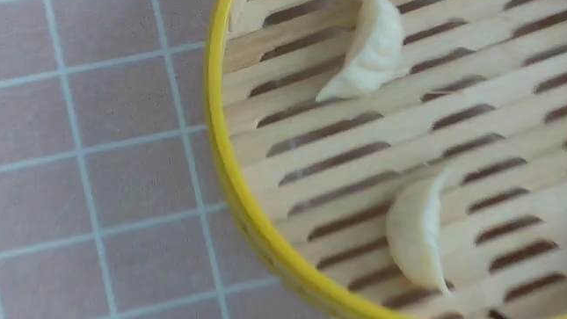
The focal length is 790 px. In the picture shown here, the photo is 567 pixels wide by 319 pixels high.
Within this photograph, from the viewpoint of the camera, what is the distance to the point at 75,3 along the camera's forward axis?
37.7 cm

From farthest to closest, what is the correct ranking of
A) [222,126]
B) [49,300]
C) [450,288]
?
[49,300]
[450,288]
[222,126]

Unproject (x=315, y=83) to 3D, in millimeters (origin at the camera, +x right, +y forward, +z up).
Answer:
(14, 343, 33)

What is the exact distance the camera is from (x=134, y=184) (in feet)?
1.20

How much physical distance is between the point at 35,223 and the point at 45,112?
0.05 m

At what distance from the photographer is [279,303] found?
358 millimetres

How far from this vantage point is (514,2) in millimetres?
357

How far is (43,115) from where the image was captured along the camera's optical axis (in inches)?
14.52

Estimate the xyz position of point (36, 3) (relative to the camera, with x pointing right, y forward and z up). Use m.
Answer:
(-0.114, 0.376, 0.072)

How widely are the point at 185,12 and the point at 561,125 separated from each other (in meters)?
0.18

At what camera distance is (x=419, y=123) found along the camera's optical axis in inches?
13.56

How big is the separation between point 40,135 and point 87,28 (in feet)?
0.18

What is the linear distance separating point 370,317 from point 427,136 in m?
0.09

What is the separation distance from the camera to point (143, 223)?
1.191 ft

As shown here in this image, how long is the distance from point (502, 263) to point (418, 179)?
2.01 inches

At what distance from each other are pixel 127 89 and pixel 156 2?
44 mm

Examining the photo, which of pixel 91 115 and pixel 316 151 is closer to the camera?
pixel 316 151

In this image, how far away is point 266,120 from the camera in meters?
0.35

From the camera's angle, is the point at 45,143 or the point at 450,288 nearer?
the point at 450,288

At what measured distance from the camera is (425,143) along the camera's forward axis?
34.3cm

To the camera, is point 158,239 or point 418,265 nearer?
point 418,265

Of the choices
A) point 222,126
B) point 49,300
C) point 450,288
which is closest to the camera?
point 222,126

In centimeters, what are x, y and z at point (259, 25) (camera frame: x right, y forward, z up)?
(-1.0, 34.9, 5.9)
